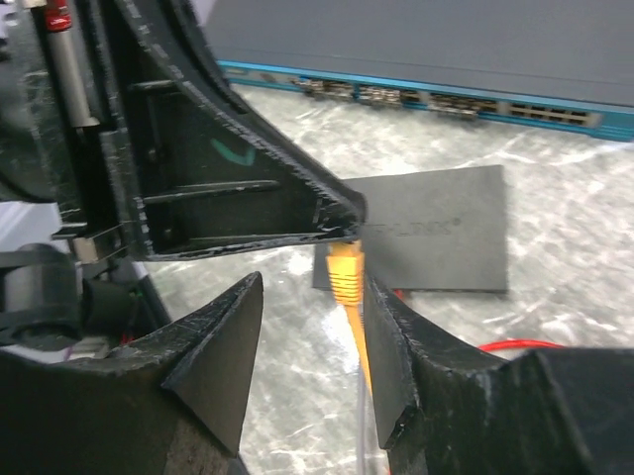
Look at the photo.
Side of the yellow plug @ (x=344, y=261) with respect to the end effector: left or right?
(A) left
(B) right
B
